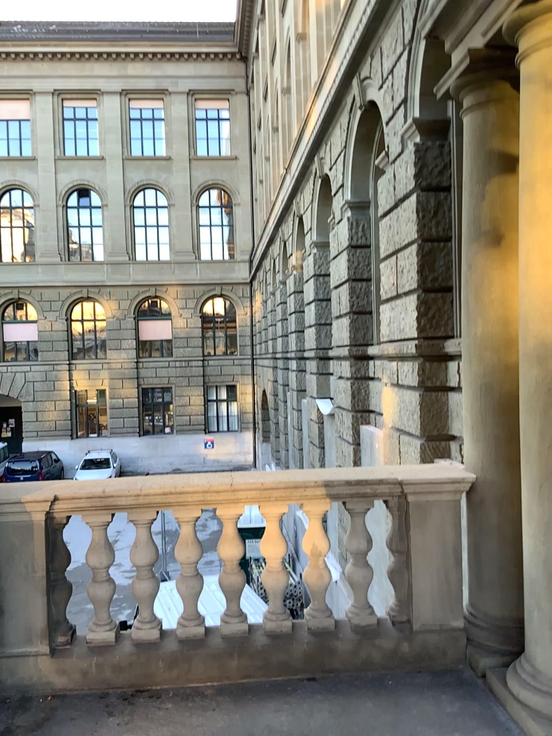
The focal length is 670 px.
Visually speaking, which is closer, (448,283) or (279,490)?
(279,490)

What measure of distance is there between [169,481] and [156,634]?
791mm

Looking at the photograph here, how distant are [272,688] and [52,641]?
1.13 metres

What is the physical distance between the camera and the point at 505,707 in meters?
2.95

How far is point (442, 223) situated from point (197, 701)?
108 inches

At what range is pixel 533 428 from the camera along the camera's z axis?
2.77 metres

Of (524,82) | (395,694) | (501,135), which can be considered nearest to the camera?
(524,82)

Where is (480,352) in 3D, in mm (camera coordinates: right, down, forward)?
(1092, -83, 3586)

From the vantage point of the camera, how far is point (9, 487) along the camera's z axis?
3397 mm

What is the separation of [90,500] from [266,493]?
34.6 inches

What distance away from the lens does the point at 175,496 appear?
3345mm

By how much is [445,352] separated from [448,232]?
2.11ft

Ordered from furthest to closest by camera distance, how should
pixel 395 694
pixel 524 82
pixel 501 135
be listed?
1. pixel 501 135
2. pixel 395 694
3. pixel 524 82

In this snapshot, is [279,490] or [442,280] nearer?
[279,490]

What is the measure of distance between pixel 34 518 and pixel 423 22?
11.1 ft

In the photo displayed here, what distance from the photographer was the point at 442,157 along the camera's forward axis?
11.9ft

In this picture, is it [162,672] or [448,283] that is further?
[448,283]

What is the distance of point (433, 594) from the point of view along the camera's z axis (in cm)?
347

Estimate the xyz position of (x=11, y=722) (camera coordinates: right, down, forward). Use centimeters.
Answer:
(-118, 159, 298)

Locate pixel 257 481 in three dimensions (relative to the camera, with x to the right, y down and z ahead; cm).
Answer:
(-10, 57, 337)

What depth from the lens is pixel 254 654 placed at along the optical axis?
11.1 feet

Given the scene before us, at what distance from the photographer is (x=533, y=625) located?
2.91 meters

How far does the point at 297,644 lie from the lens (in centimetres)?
342
